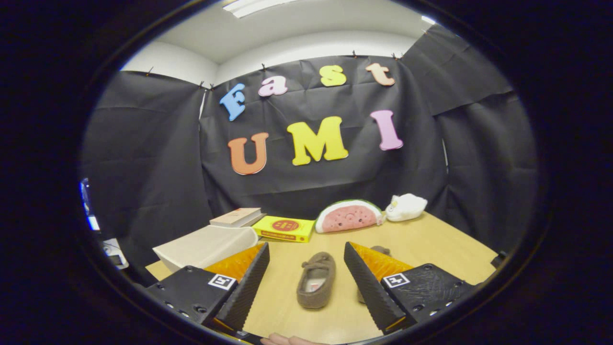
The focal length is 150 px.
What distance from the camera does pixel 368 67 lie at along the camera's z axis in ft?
2.896

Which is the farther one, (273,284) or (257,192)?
(257,192)

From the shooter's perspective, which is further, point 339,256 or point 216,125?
point 216,125

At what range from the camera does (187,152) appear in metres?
0.951

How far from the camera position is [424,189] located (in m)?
0.858

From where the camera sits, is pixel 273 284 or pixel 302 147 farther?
pixel 302 147

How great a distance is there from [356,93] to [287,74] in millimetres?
598

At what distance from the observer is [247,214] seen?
71.3 centimetres

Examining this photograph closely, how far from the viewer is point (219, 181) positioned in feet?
3.374

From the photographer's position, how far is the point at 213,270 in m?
0.075

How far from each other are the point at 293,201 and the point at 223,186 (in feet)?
1.826

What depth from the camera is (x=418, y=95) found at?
81.8cm

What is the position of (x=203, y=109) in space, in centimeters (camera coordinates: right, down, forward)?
(-107.1, -75.0, 111.1)

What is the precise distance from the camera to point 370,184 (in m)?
0.924

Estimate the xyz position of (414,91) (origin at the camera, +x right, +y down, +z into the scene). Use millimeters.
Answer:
(823, -764, 823)

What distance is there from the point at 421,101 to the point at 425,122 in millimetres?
206

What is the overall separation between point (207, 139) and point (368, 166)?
129.5 centimetres

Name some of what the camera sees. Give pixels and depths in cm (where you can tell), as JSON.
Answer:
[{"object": "book", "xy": [237, 216], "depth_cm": 67.9}, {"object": "watermelon plush", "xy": [348, 216], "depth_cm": 62.3}, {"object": "brown slipper-like shoe", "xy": [316, 280]}, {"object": "beige storage box", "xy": [206, 247]}, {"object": "yellow flat box", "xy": [285, 228], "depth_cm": 61.9}, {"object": "white plush", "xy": [406, 207], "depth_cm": 56.4}]
